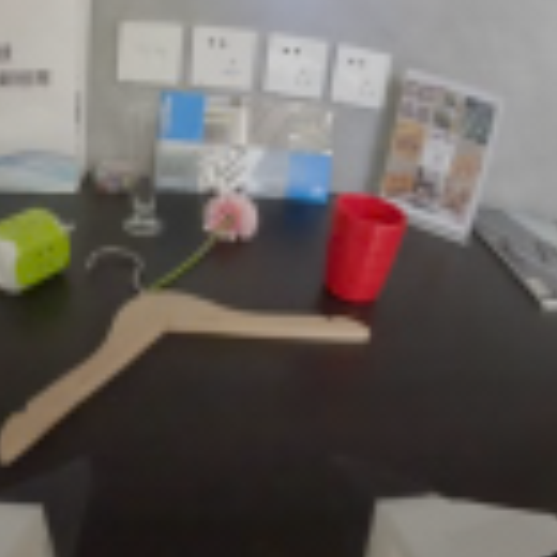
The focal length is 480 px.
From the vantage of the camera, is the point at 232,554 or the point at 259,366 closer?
the point at 232,554

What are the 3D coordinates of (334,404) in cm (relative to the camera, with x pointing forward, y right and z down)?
(34.2, 4.4, 9.4)

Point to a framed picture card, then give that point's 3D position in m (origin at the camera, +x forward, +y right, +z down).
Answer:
[441, 152], at (0.621, 0.237, -0.172)

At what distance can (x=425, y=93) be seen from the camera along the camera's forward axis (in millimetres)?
599

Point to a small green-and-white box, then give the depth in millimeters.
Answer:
(24, 249), 358 millimeters

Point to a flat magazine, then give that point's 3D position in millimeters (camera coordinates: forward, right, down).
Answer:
(554,259), at (644, 440, -20)

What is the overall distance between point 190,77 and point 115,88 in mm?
106

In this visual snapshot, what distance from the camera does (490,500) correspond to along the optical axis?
0.278m

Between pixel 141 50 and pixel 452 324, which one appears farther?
pixel 141 50

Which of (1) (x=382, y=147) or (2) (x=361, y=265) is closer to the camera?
(2) (x=361, y=265)

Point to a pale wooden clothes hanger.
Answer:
(157, 313)

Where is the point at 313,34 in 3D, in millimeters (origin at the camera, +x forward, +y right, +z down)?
(590, 59, -336)

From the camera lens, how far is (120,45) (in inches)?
21.54

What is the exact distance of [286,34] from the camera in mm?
584

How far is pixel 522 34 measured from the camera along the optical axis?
0.632 m

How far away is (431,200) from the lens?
65.4 cm

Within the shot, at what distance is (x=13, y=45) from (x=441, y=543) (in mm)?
598

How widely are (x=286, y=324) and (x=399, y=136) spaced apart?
14.68 inches

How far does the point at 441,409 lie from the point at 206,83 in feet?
1.645

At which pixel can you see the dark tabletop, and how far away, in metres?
[484, 420], 0.346 metres

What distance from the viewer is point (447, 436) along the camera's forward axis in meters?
0.328

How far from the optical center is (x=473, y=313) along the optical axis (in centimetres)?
48.7

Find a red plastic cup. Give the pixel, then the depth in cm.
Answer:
(361,249), 42.8 cm
